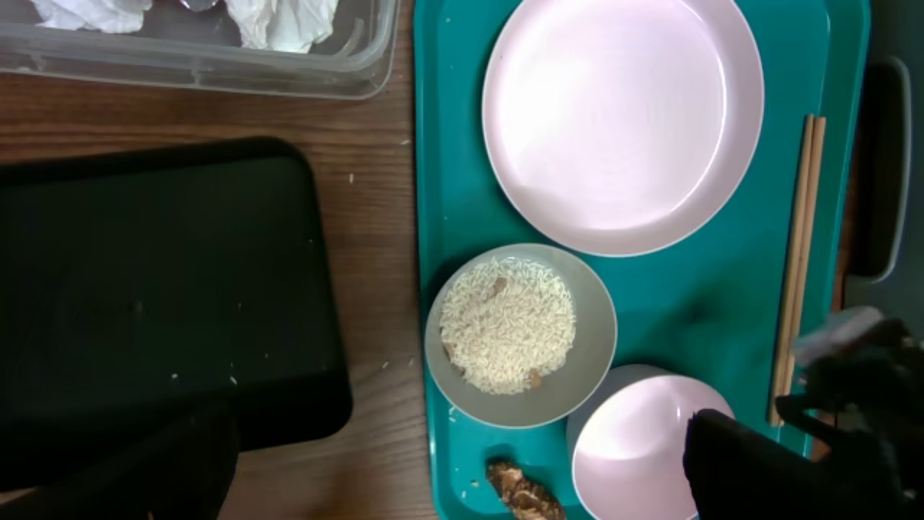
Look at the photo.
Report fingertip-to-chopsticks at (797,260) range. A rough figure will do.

36 centimetres

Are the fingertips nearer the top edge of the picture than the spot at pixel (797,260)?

no

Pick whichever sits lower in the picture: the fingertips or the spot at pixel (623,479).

the spot at pixel (623,479)

